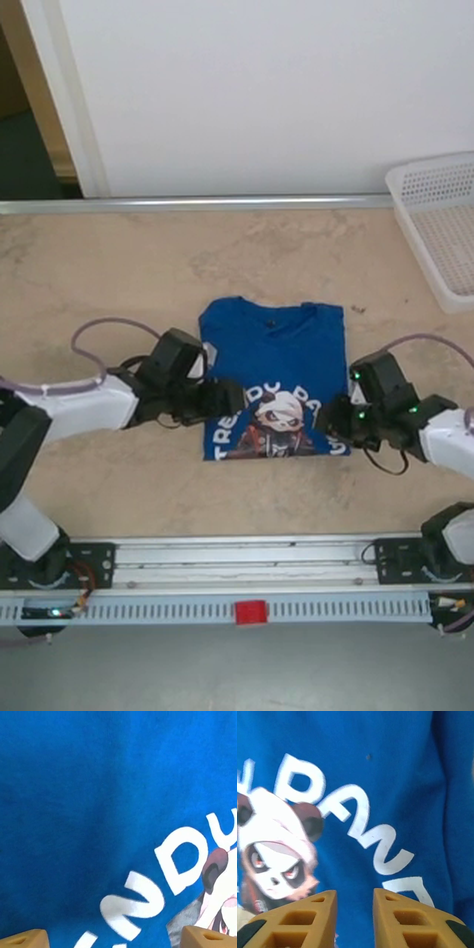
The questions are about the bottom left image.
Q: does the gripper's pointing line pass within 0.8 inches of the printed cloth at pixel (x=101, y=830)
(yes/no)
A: no
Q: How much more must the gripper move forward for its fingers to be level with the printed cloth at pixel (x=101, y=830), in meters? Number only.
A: 0.024
